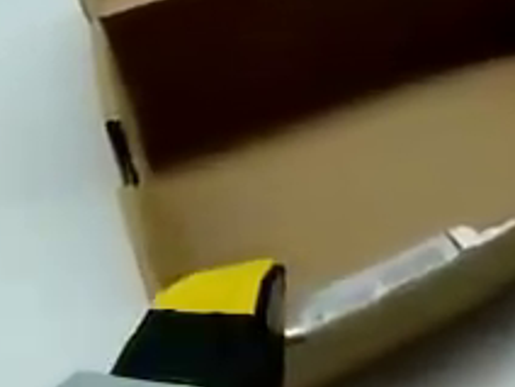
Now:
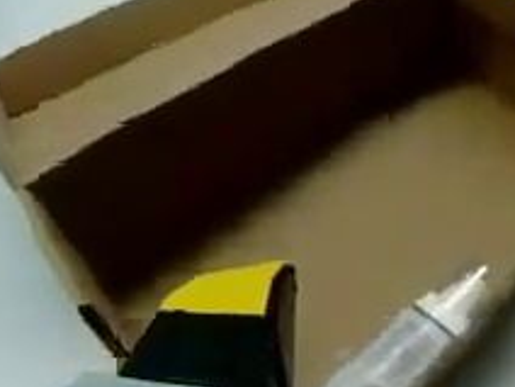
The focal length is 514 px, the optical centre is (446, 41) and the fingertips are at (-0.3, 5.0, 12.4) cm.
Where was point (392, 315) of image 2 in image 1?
[422, 239]
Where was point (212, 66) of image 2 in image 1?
out of view
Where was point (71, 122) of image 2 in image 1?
out of view
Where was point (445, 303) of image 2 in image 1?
[479, 239]
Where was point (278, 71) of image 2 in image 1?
out of view
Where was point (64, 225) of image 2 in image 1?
[127, 71]
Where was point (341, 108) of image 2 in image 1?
[427, 47]
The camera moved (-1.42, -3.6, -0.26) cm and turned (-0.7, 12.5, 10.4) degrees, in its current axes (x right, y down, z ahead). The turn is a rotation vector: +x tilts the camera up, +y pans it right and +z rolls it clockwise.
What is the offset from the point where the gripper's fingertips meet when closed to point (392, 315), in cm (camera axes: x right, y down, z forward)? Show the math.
Match in image 1: (422, 239)
Lens distortion: too large to triangulate
Estimated depth ≈ 22.3 cm
Right of the camera ≈ -2.6 cm
Down from the camera ≈ 13.3 cm
From the fingertips = (right, down, depth) − fingertips = (-2.6, 13.3, 22.3) − (-0.3, 5.0, 12.4) = (-2.3, 8.3, 9.9) cm
Between the fingers? no
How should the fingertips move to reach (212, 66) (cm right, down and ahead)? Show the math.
Match in image 1: out of view, so can't triangulate
Estimated depth ≈ 22.7 cm
Right of the camera ≈ -11.2 cm
Down from the camera ≈ 1.2 cm
From the fingertips = (right, down, depth) − fingertips = (-11.2, 1.2, 22.7) − (-0.3, 5.0, 12.4) = (-10.9, -3.8, 10.3) cm
Between the fingers? no
